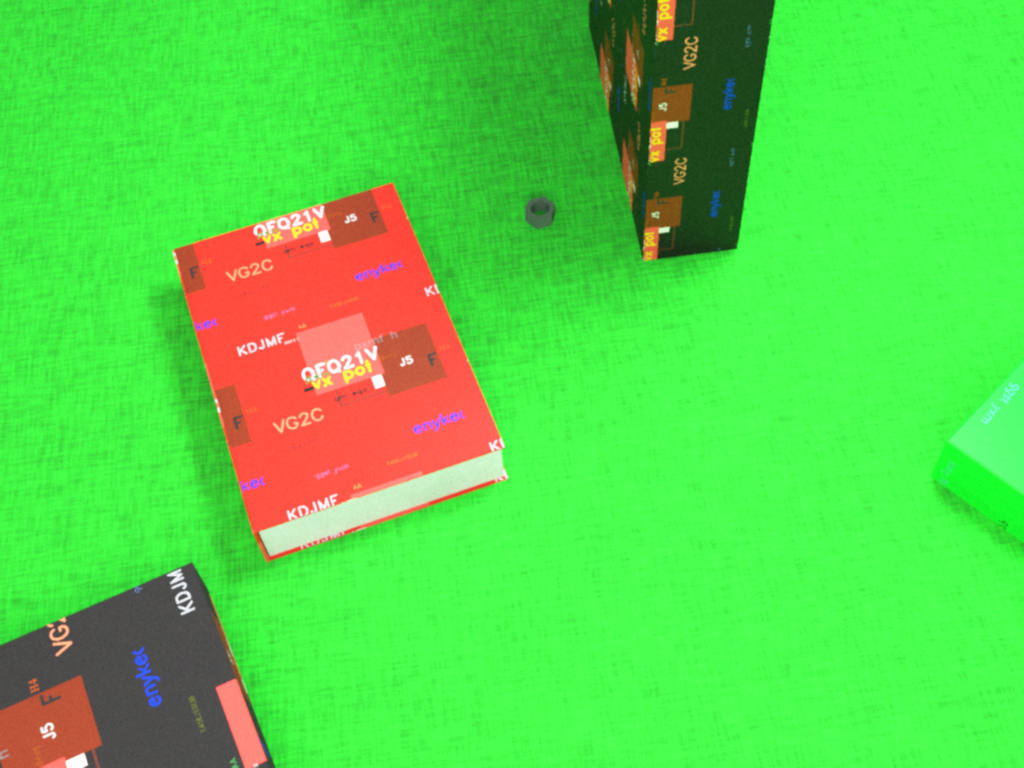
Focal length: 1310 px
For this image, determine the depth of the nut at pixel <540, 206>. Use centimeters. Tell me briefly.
Approximately 76.5 cm.
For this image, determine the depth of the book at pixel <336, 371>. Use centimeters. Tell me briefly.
Approximately 67.3 cm.
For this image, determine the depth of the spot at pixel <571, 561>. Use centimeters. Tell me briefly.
Approximately 64.4 cm.
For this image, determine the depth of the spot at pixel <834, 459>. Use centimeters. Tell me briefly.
Approximately 66.8 cm.
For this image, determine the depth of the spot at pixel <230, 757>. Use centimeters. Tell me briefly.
Approximately 56.4 cm.
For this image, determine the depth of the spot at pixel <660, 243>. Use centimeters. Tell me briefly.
Approximately 73.2 cm.
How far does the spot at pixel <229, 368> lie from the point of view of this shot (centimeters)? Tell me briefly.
Somewhere near 67.8 cm.
